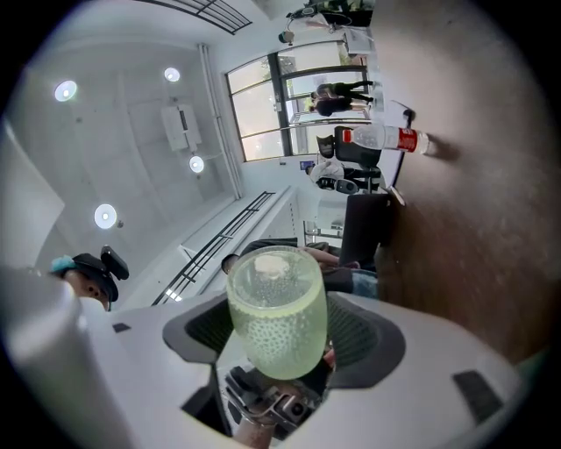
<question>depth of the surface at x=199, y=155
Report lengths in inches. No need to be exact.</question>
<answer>I'd estimate 141 inches.</answer>
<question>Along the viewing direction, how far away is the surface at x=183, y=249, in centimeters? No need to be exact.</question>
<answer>It's 334 centimeters away.</answer>
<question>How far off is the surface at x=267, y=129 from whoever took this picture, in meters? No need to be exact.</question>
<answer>Its depth is about 3.55 meters.</answer>
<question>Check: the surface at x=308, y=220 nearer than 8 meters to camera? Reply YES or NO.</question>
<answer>YES</answer>
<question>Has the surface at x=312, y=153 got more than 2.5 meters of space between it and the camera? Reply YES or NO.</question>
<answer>YES</answer>
